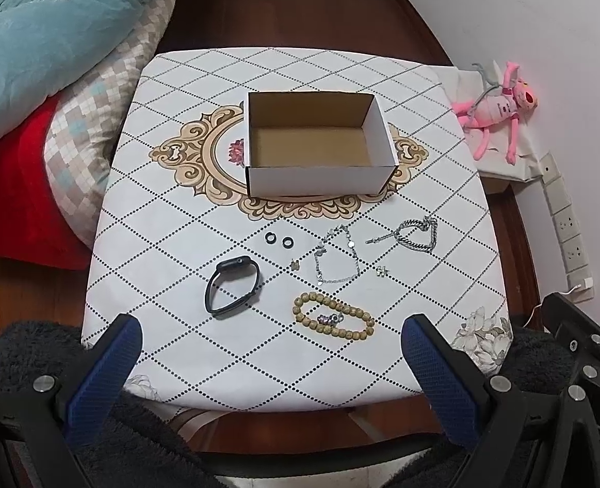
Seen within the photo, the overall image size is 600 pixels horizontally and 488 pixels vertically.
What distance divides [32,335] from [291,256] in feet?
1.062

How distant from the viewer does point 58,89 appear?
35.6 cm

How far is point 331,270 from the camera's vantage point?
382 mm

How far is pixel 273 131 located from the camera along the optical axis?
0.436 meters

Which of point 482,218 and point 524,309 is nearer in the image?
point 482,218

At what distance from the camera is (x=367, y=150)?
44.3 centimetres

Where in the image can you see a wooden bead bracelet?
(332, 317)

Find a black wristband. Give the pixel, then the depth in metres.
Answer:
(231, 286), 0.362 metres

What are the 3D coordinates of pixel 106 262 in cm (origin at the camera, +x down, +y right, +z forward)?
(2.7, -24.5, 34.8)

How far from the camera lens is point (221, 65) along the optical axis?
18.78 inches

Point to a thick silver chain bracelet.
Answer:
(417, 235)

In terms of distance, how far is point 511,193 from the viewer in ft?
3.011

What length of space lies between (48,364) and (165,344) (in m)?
0.141

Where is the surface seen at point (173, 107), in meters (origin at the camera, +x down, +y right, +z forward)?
(-0.214, -0.197, 0.437)

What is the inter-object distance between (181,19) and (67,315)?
1.364 meters

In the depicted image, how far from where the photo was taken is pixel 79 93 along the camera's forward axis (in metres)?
0.391

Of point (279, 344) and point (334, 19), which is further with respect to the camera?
point (334, 19)

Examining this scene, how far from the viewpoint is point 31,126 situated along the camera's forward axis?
0.330 meters

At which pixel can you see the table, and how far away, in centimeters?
[175,364], 32.4 centimeters

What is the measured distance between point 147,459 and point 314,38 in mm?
1477

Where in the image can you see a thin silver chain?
(337, 261)

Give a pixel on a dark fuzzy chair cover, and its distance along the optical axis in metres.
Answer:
(164, 467), 0.235 metres

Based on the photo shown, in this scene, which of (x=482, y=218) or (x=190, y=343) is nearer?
(x=190, y=343)
